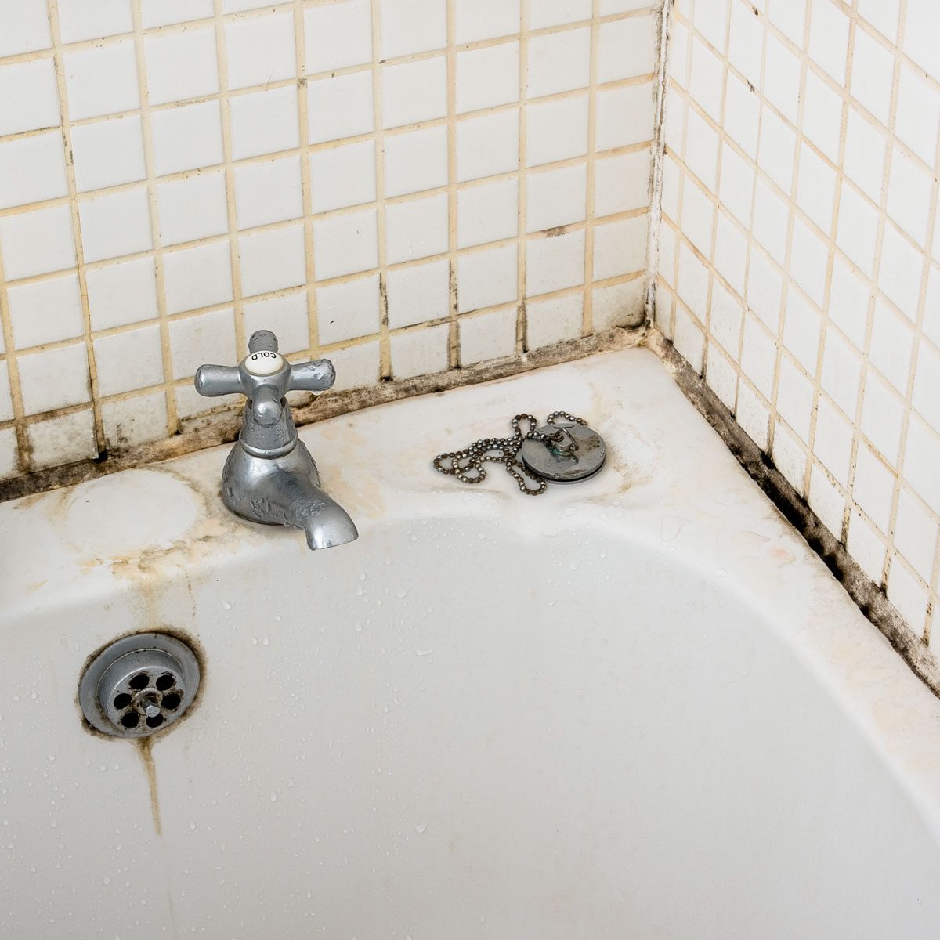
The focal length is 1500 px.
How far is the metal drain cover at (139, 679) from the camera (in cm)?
114.4
